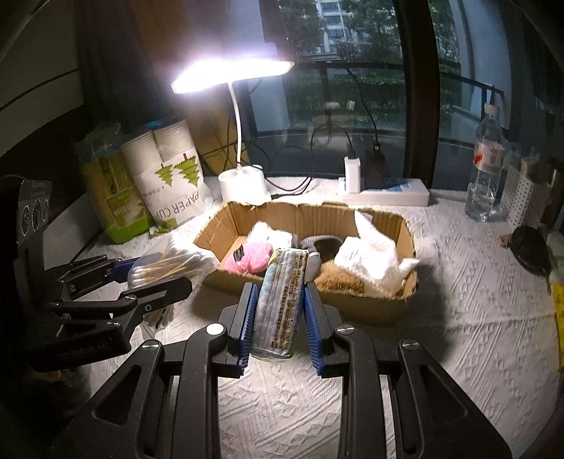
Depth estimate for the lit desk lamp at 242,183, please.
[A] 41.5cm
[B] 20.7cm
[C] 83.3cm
A
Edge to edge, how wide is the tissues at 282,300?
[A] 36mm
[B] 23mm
B
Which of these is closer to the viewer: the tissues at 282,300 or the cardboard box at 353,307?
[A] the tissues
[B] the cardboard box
A
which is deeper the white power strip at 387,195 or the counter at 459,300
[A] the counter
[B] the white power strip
B
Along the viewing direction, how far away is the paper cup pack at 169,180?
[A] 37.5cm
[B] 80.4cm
A
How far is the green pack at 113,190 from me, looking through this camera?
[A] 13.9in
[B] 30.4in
A
